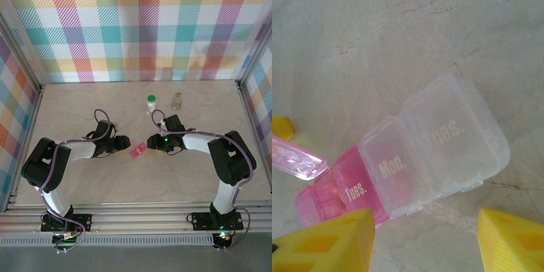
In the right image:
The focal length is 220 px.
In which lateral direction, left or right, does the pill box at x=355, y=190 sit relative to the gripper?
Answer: left
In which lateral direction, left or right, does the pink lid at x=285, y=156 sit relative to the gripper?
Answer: left
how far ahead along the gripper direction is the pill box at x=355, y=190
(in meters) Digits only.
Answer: 0.020
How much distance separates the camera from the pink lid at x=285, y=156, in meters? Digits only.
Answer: 0.134
